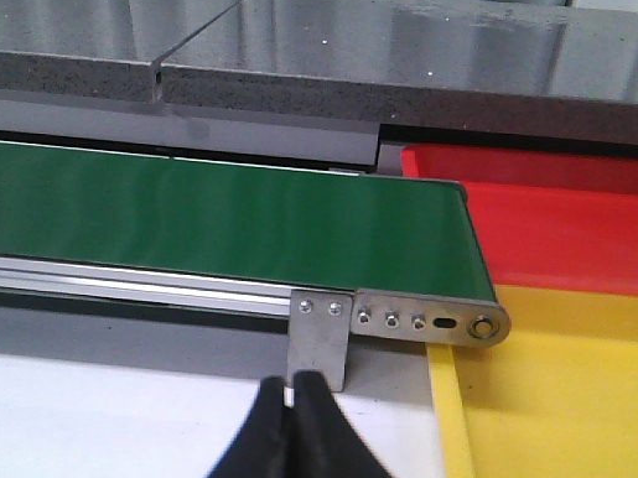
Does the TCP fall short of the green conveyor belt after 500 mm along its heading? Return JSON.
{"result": false}
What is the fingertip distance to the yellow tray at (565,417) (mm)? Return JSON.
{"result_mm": 278}
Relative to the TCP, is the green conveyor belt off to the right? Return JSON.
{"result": false}
